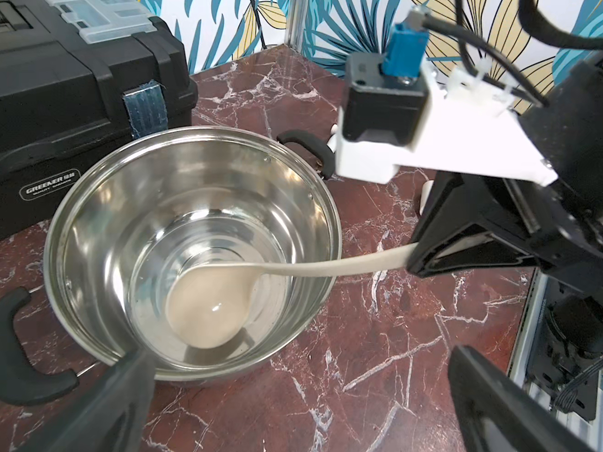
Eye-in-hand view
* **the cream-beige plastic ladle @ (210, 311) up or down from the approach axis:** down
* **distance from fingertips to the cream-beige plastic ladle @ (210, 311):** 23.7 centimetres
